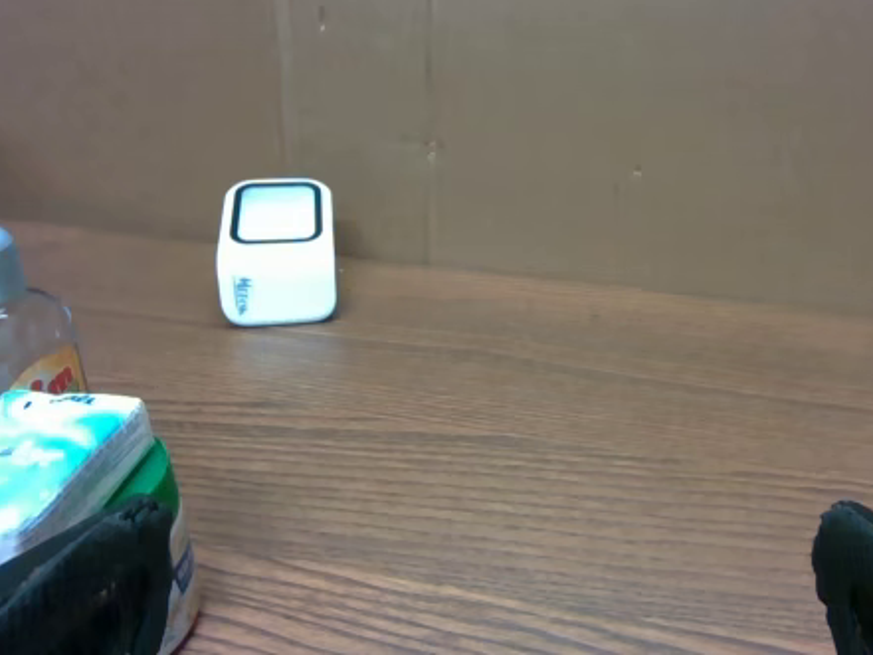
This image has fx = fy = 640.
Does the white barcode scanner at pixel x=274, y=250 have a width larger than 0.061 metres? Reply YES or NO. YES
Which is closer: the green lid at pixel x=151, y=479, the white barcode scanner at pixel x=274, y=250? That would be the green lid.
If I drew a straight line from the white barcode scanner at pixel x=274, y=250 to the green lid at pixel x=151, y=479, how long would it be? 290 millimetres
